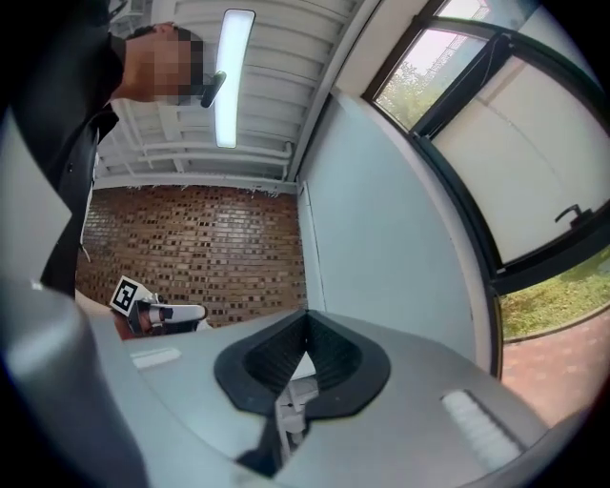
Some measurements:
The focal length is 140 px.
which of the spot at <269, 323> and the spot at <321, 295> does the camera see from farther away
The spot at <321, 295>.
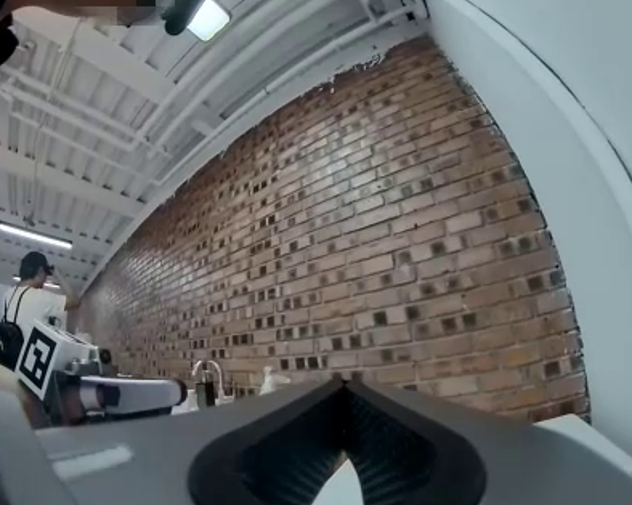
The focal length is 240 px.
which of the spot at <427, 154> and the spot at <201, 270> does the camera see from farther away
The spot at <201, 270>.
